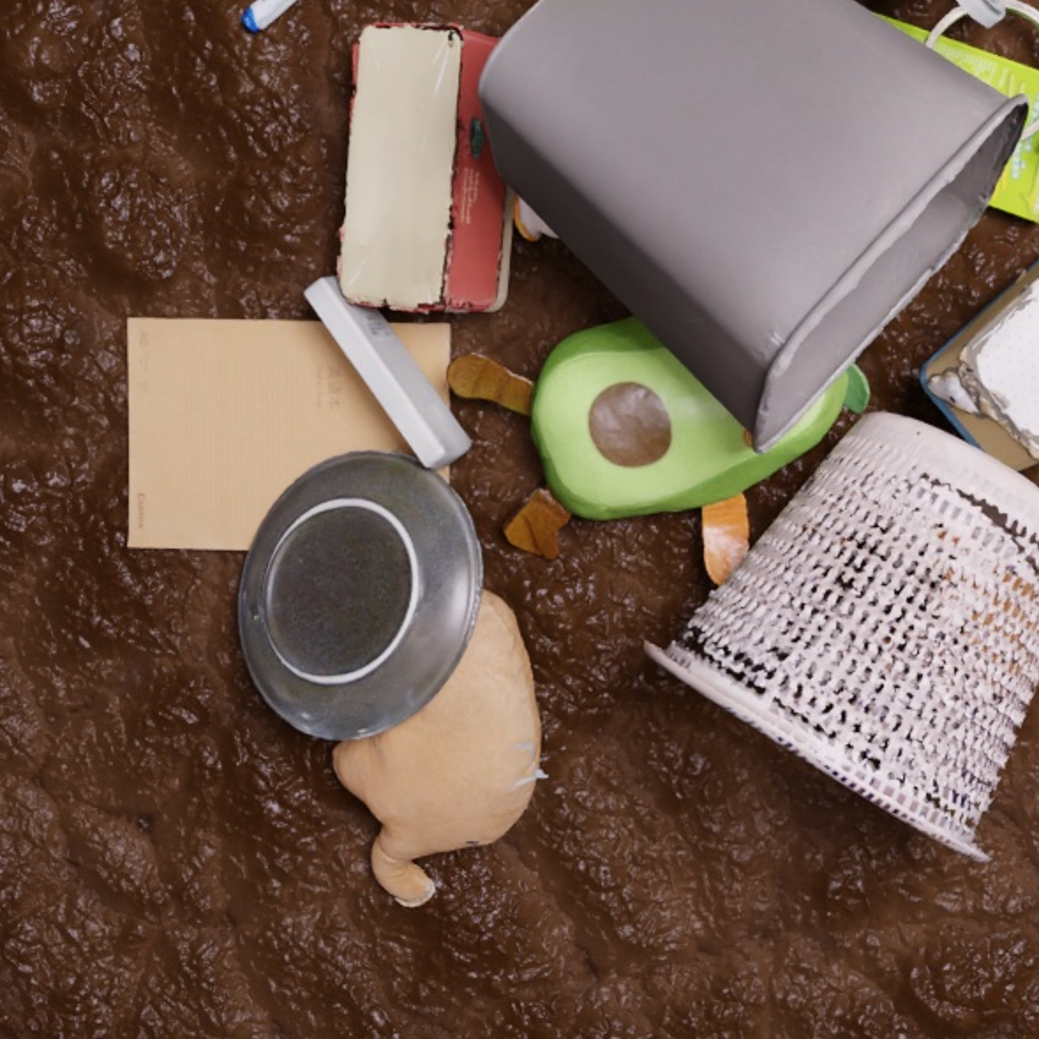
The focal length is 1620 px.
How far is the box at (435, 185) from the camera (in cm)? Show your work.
Edges: (443, 24), (419, 313)
Physical size ≈ 17.3 cm
Apparent size = √((443 - 419)² + (313 - 24)²) = 290 px
Distance = focal length × physical size / apparent size = 1620 × 17.3 / 290 = 96.6 cm
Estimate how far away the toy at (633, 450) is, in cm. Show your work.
Edges: (449, 367), (834, 423)
Physical size ≈ 23.5 cm
Apparent size = √((834 - 449)² + (423 - 367)²) = 389 px
Distance = focal length × physical size / apparent size = 1620 × 23.5 / 389 = 97.9 cm
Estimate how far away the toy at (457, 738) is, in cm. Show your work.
Edges: (488, 591), (409, 907)
Physical size ≈ 20.5 cm
Apparent size = √((488 - 409)² + (907 - 591)²) = 326 px
Distance = focal length × physical size / apparent size = 1620 × 20.5 / 326 = 101.9 cm
